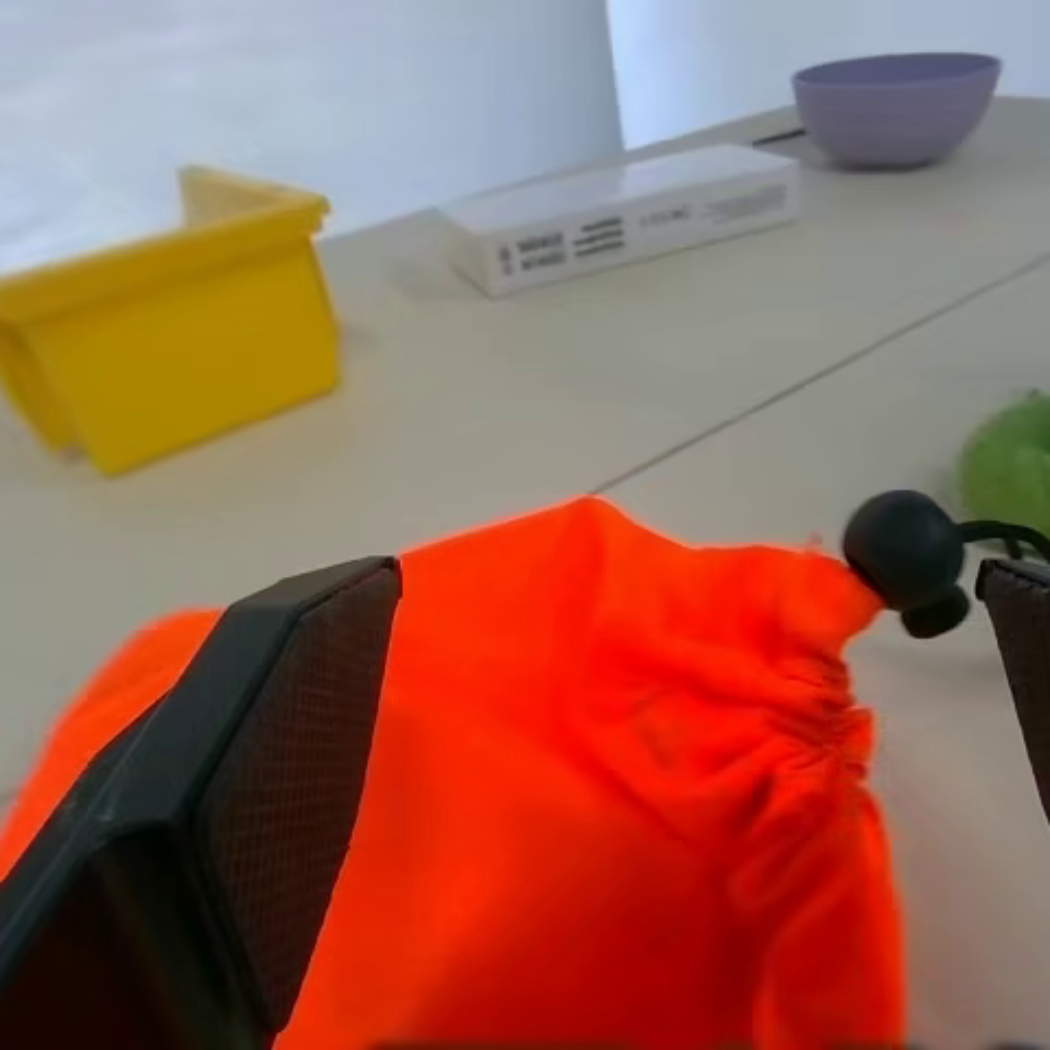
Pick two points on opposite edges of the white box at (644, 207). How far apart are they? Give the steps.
Actual size ≈ 20.1 cm
Endpoints: (456, 255), (800, 169)
Size in the image = √((800 − 456)² + (255 − 169)²) = 355 px
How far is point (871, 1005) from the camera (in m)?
0.12
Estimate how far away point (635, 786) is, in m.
0.13
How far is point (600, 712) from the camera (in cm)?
14.0
